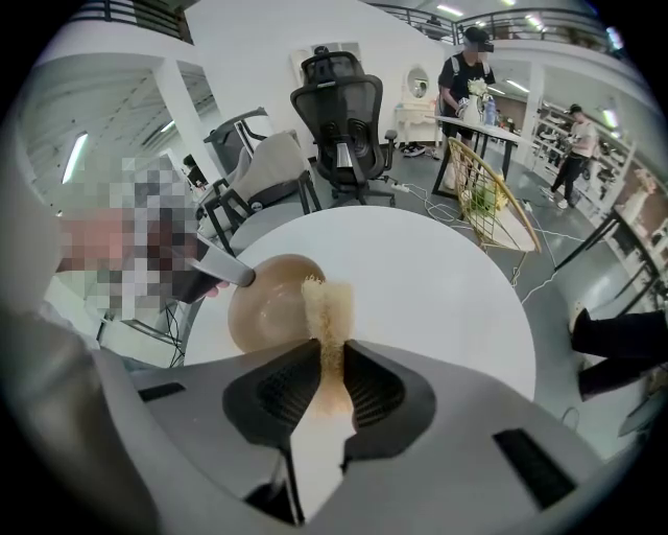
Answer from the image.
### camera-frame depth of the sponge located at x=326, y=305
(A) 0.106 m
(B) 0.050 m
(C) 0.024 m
A

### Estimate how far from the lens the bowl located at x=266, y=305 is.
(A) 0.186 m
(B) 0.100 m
A

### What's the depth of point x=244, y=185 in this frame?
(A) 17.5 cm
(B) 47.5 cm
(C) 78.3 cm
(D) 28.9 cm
C

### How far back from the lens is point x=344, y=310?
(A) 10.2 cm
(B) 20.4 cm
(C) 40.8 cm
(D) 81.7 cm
A

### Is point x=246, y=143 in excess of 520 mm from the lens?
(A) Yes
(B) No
A

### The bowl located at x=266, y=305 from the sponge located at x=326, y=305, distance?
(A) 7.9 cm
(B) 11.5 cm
B

